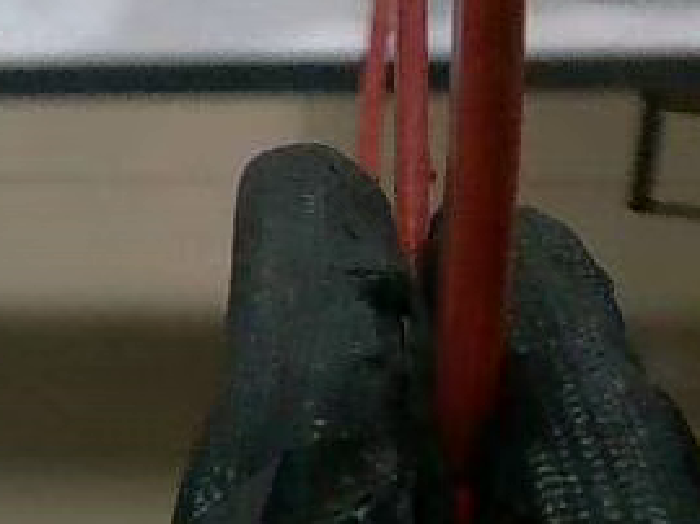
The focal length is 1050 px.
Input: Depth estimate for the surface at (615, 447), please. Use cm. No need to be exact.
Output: The surface at (615, 447) sits about 6 cm away.
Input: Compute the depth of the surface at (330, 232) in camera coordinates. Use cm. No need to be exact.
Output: 8 cm.
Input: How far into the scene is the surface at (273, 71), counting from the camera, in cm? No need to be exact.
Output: 30 cm from the camera.
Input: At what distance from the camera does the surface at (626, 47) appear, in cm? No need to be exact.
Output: It's 29 cm away.
